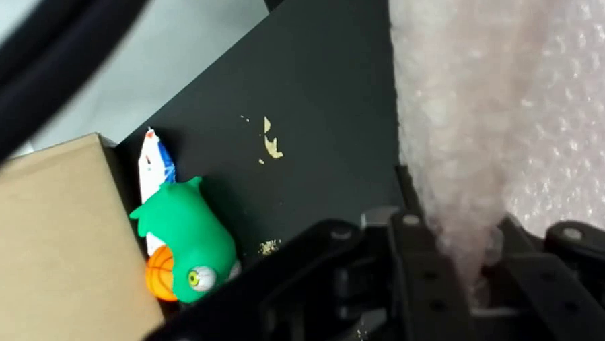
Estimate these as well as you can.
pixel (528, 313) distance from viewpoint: 9.0 cm
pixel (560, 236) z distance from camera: 11.6 cm
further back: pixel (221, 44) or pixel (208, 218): Pixel (221, 44)
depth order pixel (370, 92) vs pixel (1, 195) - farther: Pixel (1, 195)
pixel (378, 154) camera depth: 38.3 cm
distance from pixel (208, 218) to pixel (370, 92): 22.9 cm
